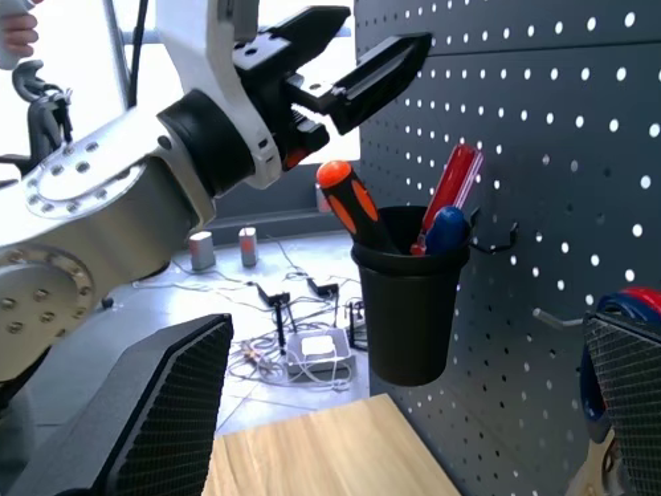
Prompt: What is the true length of the black-and-orange screwdriver, not its size in pixels?
Response: around 6.2 centimeters

Prompt: I'm wondering whether the black-and-orange screwdriver is less wide than 5 centimeters.
Response: yes

Prompt: How much distance separates the camera from the black-and-orange screwdriver?
Response: around 30.9 centimeters

